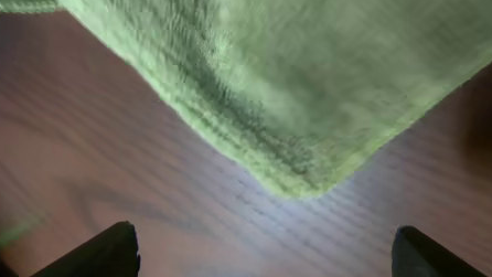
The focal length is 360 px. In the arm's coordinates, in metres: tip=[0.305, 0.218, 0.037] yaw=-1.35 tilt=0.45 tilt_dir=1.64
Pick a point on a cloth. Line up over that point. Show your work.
Cloth: pixel (277, 34)
Where the gripper would land: (313, 179)
Error right in the image: about -0.013 m
Error up in the image: about 0.051 m
Image right, in the arm's axes = (cos(yaw), sin(yaw)) = (cos(-1.35), sin(-1.35)) = (0.219, -0.976)
Image up, in the arm's axes = (-sin(yaw), cos(yaw)) = (0.976, 0.219)
Move = error right * image right + error up * image up = -0.013 * (0.219, -0.976) + 0.051 * (0.976, 0.219) = (0.047, 0.024) m
New position = tip + move = (0.305, 0.218) + (0.047, 0.024) = (0.352, 0.242) m
Distance to move = sqrt(0.047^2 + 0.024^2) = 0.053 m
Lined up before the move (within 0.02 m)? 0.053 >= 0.02, so no
